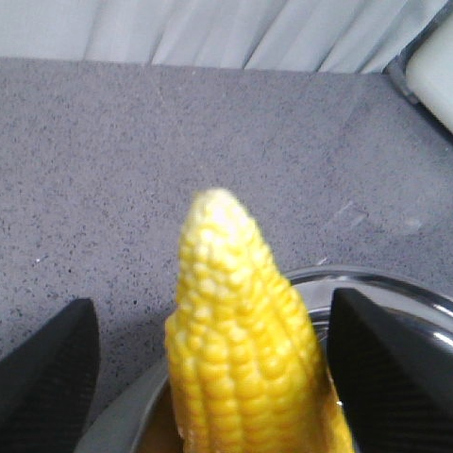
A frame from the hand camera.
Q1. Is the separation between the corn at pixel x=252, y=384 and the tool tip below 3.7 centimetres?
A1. Yes

